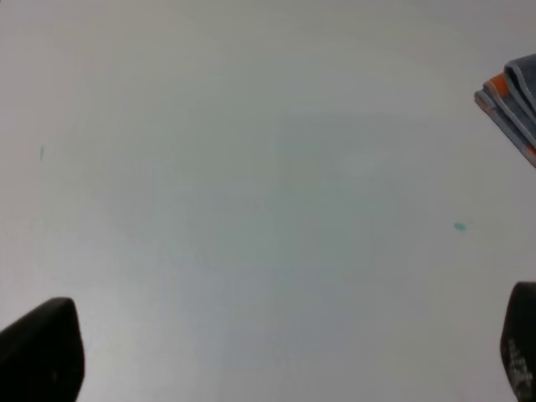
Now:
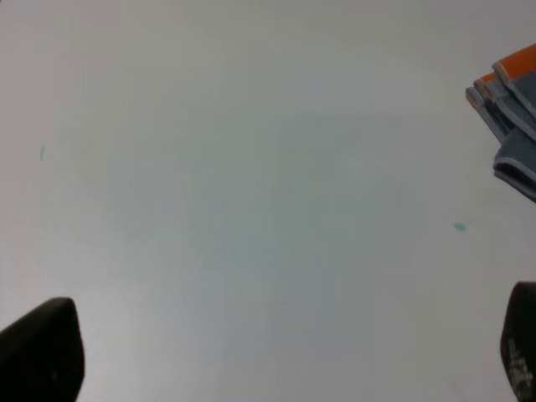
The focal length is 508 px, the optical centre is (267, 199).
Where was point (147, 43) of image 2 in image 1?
[147, 41]
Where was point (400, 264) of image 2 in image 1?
[400, 263]
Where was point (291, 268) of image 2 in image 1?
[291, 267]
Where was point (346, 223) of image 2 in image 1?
[346, 222]
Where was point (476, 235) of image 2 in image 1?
[477, 235]
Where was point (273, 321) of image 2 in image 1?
[273, 320]
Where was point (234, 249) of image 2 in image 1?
[234, 249]
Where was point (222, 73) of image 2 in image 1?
[222, 72]
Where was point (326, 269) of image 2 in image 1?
[326, 268]
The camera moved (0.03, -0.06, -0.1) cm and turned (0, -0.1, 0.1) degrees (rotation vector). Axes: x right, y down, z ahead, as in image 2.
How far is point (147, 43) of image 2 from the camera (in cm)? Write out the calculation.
Same point in image 1: (147, 41)
Lens distortion: small
Corrected for the turn = (147, 41) rotated by (0, 0.1, -0.1) degrees = (148, 41)
Parallax in y = 41 − 43 = -2 px, too small to triangulate
Depth ≈ 47.3 cm
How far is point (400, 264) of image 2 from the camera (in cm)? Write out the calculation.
Same point in image 1: (400, 263)
Lens distortion: small
Corrected for the turn = (400, 263) rotated by (0, 0.1, -0.1) degrees = (401, 263)
Parallax in x = 401 − 400 = 1 px, too small to triangulate
Depth ≈ 37.3 cm
